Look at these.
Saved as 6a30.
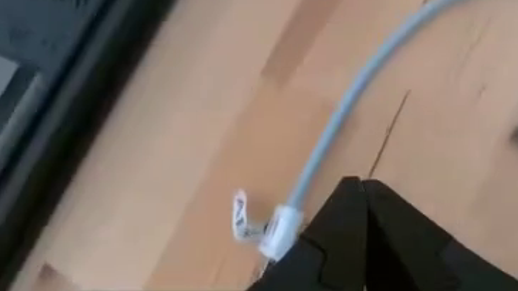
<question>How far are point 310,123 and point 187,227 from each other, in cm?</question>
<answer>5.9 cm</answer>
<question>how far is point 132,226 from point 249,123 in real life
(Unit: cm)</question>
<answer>6.0 cm</answer>
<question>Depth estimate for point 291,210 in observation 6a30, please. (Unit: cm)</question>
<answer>16.1 cm</answer>
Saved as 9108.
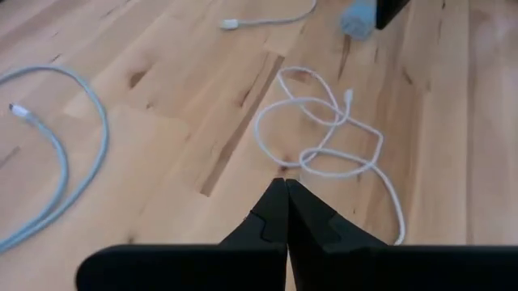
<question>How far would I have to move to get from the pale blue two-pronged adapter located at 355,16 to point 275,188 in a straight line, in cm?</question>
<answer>34.1 cm</answer>
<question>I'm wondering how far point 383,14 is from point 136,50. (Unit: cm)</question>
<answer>29.3 cm</answer>
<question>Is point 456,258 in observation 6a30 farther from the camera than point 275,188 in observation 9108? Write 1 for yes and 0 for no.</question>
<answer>0</answer>
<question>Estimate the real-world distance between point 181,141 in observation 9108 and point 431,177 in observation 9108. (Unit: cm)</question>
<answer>24.8 cm</answer>
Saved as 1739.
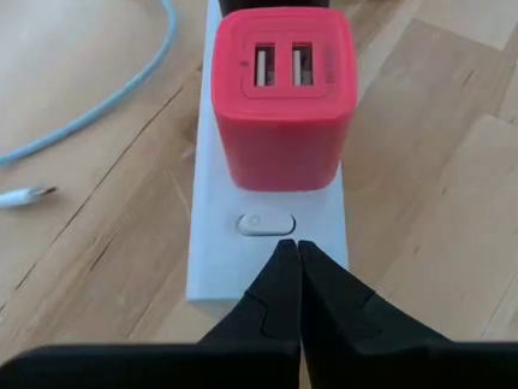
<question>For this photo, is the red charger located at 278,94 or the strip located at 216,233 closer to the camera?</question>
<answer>The red charger</answer>
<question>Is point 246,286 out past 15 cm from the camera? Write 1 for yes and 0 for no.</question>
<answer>0</answer>
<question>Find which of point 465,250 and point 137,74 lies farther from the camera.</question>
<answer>Point 137,74</answer>
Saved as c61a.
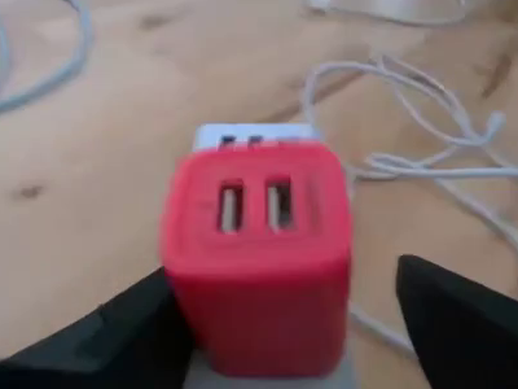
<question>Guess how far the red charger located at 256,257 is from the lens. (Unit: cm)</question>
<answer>7.1 cm</answer>
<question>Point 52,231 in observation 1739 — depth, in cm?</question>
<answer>16.6 cm</answer>
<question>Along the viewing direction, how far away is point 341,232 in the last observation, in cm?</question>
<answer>7.2 cm</answer>
